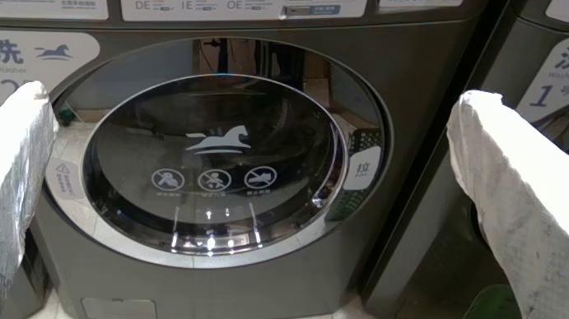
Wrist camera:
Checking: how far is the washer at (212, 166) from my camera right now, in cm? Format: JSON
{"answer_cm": 83.9}
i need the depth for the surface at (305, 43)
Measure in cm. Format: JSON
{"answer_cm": 66.5}
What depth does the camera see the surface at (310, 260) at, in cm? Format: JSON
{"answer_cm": 108.4}
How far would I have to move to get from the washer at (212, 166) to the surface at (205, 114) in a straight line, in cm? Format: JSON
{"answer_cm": 11.2}
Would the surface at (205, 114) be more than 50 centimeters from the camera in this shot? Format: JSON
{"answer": true}
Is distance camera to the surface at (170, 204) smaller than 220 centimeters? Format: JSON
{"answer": true}
